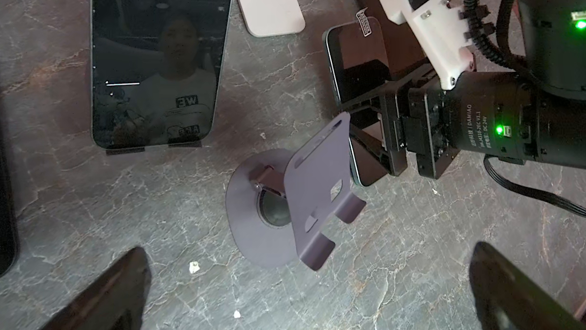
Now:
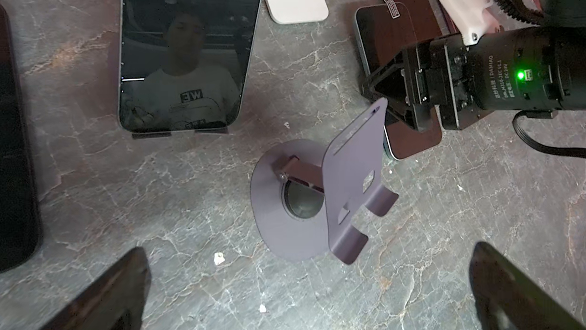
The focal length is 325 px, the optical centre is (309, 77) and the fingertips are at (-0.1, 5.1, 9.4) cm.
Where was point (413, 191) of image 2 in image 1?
[388, 196]
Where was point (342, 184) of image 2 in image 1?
[308, 193]
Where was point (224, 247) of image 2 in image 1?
[200, 256]
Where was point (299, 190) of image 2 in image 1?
[273, 199]
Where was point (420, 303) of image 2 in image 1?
[394, 304]
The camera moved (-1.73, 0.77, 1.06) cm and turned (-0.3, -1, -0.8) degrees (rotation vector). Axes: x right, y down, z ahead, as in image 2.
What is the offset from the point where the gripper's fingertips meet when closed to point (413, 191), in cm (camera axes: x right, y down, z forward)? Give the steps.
Same point in image 1: (388, 196)
Lens distortion: small
Corrected for the turn = (388, 196) rotated by (0.3, 1, 0.8) degrees = (392, 196)
Disparity in x = 392 - 413 = -21 px
Pixels from centre = 392 - 309 = 83 px
Depth = (focal length · move right - pixels from centre · move ahead) / disparity = (325 · (-1.73) - 83 · 1.06) / (-21) = (-562.25 - 87.98) / (-21) = -650.23 / (-21) = 31.0 cm
Right of the camera ≈ 9.9 cm
Down from the camera ≈ 10.2 cm
From the fingertips = (right, down, depth) - fingertips = (9.9, 10.2, 31.0) - (-0.1, 5.1, 9.4) = (10.0, 5.1, 21.6) cm
Between the fingers? no
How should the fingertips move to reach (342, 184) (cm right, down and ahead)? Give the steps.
Same point in image 1: (308, 193)
Lens distortion: small
Corrected for the turn = (308, 193) rotated by (0.3, 1, 0.8) degrees = (312, 191)
Disparity in x = 312 - 342 = -30 px
Pixels from centre = 312 - 309 = 3 px
Depth = (focal length · move right - pixels from centre · move ahead) / disparity = (325 · (-1.73) - 3 · 1.06) / (-30) = (-562.25 - 3.18) / (-30) = -565.43 / (-30) = 18.8 cm
Right of the camera ≈ 1.9 cm
Down from the camera ≈ 5.8 cm
From the fingertips = (right, down, depth) - fingertips = (1.9, 5.8, 18.8) - (-0.1, 5.1, 9.4) = (2.0, 0.7, 9.4) cm
Between the fingers? no
